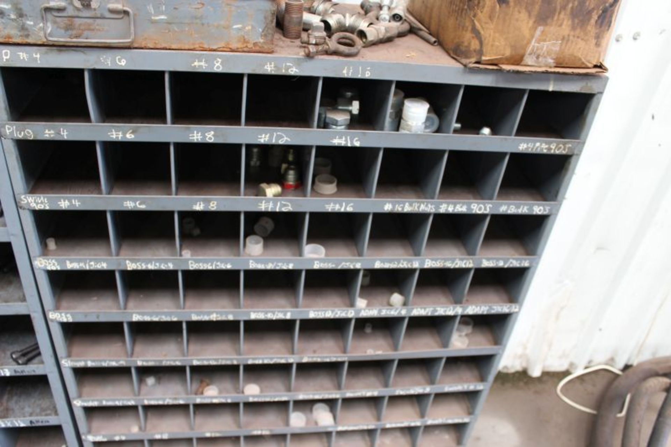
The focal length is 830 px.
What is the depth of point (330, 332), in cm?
150.4
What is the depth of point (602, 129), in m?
1.553
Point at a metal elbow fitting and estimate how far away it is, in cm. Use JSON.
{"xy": [336, 45], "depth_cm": 114.7}
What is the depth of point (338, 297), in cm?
142.0
